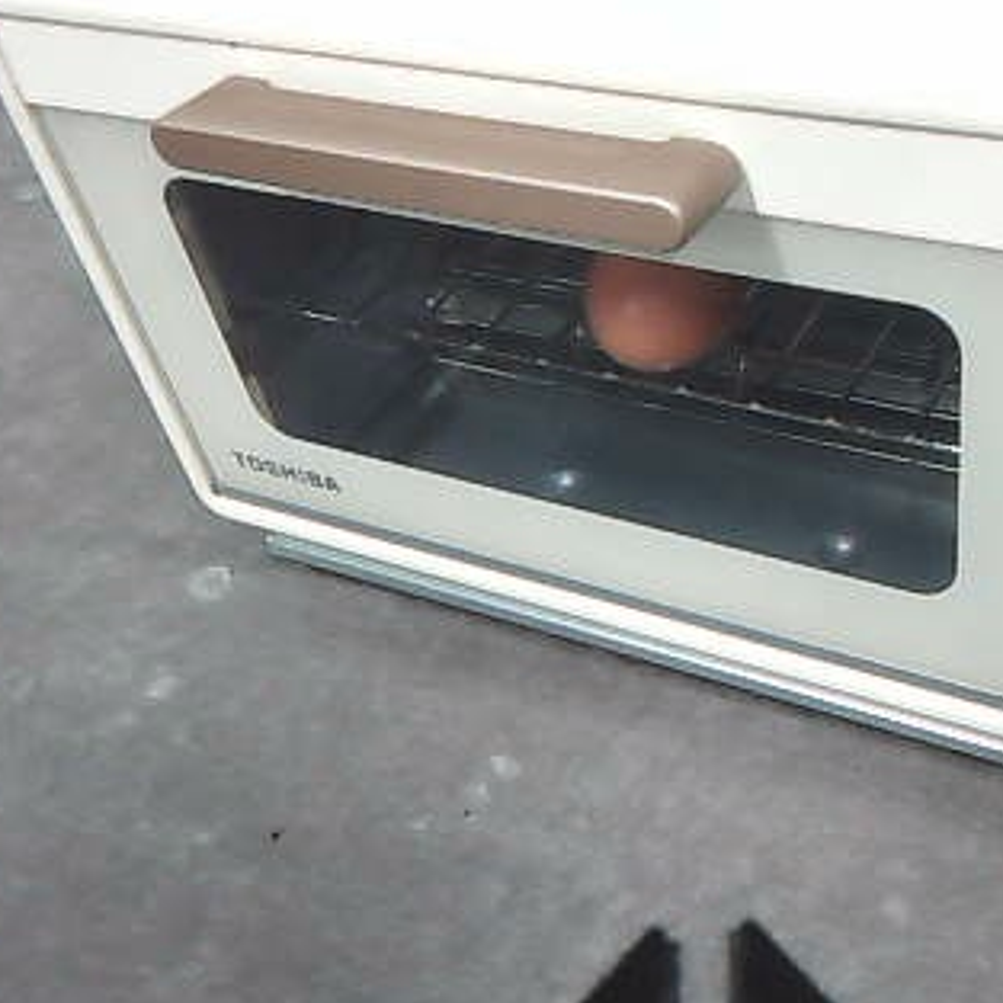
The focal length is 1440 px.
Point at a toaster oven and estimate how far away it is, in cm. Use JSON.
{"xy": [937, 306], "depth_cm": 30.1}
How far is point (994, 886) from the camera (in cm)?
38.3
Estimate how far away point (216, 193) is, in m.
0.42
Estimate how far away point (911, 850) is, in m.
0.39
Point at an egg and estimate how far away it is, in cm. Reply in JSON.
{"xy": [658, 315], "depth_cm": 38.7}
